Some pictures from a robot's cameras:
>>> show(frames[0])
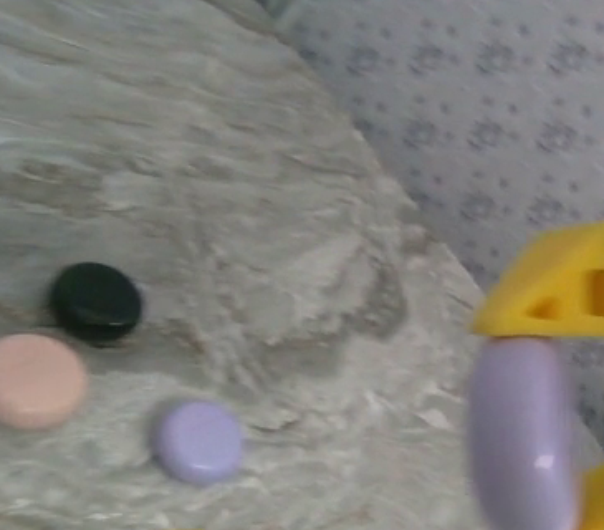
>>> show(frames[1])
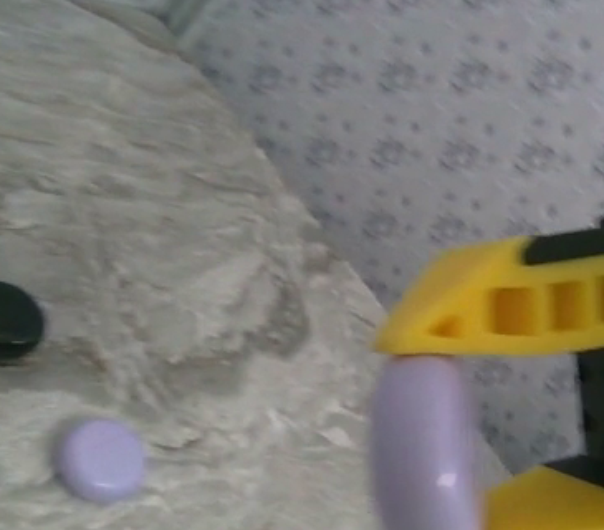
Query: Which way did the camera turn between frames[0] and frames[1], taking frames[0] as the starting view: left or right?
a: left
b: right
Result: b
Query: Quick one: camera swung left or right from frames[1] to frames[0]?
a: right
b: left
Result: b
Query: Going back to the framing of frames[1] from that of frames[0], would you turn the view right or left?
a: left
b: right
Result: b
